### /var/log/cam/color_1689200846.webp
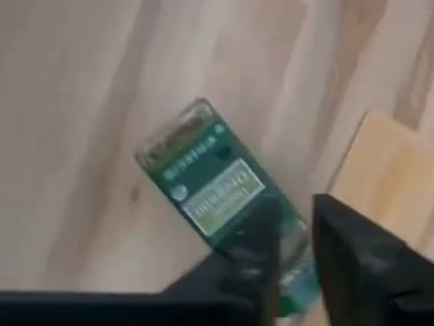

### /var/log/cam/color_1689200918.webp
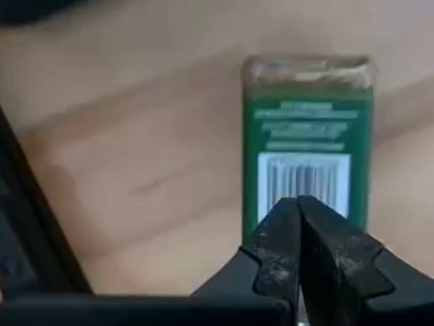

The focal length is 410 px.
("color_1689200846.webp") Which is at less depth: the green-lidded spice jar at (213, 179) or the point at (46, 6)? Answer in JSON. {"estimate": "green-lidded spice jar at (213, 179)"}
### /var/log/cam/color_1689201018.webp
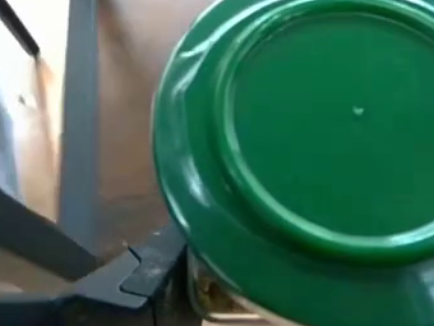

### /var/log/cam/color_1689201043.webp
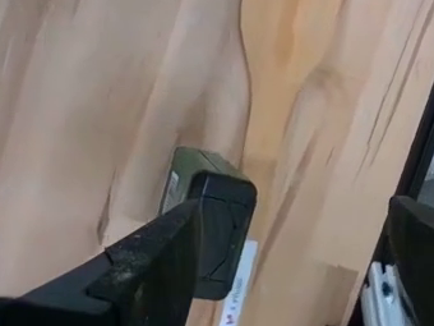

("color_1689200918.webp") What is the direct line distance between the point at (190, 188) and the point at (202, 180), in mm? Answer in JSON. {"estimate_mm": 6}
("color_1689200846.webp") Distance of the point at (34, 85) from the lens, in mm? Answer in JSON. {"estimate_mm": 215}
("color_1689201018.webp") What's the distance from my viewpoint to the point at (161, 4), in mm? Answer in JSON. {"estimate_mm": 376}
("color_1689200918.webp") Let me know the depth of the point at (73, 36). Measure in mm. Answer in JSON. {"estimate_mm": 177}
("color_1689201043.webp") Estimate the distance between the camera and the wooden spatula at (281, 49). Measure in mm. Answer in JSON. {"estimate_mm": 258}
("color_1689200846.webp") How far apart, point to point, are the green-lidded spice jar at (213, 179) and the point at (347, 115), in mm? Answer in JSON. {"estimate_mm": 99}
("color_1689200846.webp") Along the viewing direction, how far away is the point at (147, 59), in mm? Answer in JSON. {"estimate_mm": 221}
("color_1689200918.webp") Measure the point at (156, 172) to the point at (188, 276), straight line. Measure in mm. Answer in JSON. {"estimate_mm": 52}
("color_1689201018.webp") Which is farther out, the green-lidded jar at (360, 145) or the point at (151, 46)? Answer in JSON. {"estimate": "point at (151, 46)"}
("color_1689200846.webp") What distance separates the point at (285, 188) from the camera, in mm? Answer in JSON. {"estimate_mm": 234}
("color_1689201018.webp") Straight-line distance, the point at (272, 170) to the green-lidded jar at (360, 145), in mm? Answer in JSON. {"estimate_mm": 14}
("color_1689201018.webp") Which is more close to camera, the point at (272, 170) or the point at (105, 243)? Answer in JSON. {"estimate": "point at (272, 170)"}
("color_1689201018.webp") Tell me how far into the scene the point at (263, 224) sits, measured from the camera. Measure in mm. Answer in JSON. {"estimate_mm": 57}
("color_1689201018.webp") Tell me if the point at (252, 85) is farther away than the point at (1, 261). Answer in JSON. {"estimate": false}
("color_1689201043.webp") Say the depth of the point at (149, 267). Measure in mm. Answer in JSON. {"estimate_mm": 70}
